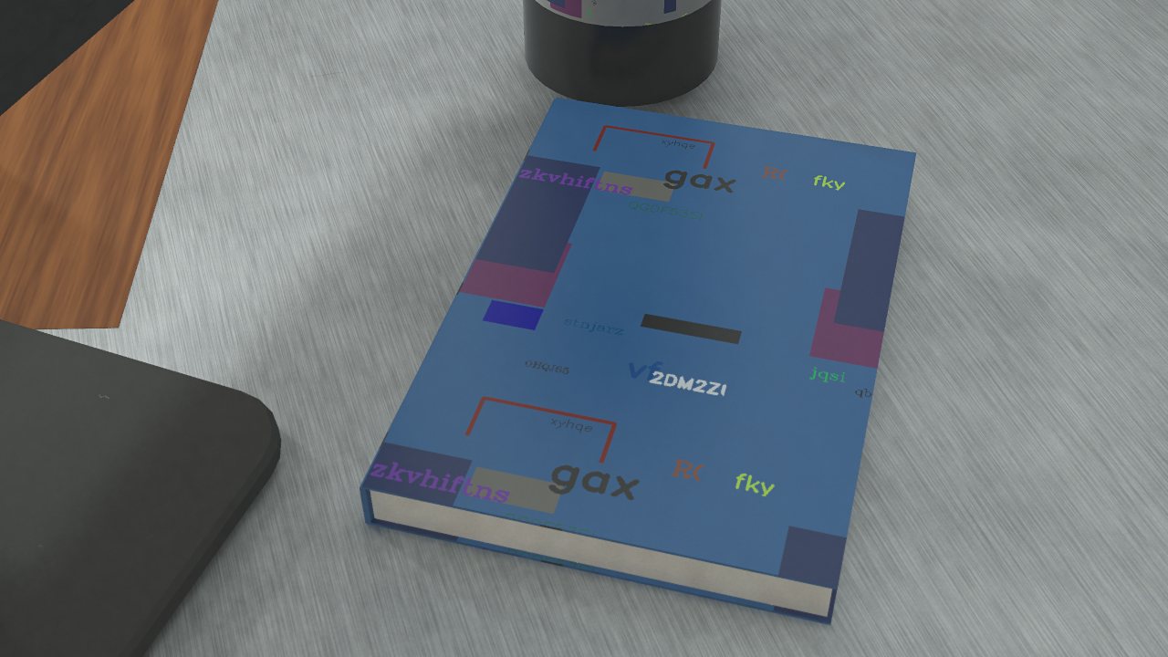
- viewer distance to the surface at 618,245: 53.6 cm
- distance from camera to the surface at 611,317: 50.8 cm
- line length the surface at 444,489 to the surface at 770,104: 26.4 cm
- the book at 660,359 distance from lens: 49.2 cm
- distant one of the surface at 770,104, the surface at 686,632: the surface at 770,104
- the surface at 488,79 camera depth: 64.7 cm
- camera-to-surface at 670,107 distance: 63.1 cm
